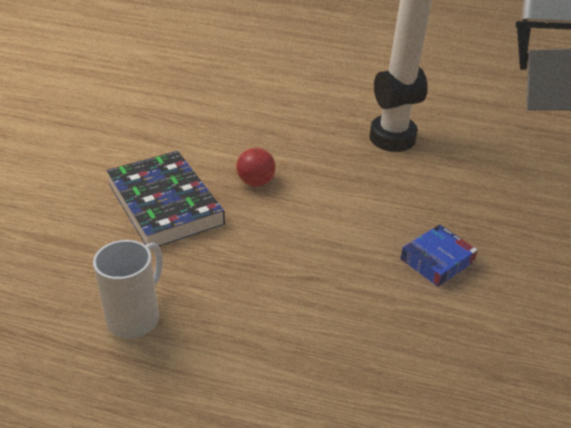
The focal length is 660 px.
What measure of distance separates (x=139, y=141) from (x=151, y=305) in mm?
470

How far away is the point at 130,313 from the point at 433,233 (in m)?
0.482

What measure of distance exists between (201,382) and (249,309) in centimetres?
13.8

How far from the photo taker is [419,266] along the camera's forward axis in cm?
101.1

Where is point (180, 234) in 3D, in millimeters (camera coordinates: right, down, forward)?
(-166, 32, 1061)

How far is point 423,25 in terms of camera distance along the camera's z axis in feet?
3.691

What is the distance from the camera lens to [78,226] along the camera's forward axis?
1083mm

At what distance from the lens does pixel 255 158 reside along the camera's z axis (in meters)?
1.137

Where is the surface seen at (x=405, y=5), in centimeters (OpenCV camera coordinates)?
(20.1, -34.9, 110.7)

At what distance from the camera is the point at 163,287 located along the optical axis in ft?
3.226

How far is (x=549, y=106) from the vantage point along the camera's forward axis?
2.784ft

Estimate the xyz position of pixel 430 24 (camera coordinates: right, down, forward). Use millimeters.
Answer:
(381, -499, 1738)

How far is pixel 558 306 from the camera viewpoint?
0.974 m

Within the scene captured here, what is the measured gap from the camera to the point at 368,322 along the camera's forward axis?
37.05 inches

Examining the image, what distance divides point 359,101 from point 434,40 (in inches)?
14.95

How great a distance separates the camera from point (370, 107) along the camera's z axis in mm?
1400

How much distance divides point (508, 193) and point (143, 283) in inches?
26.75
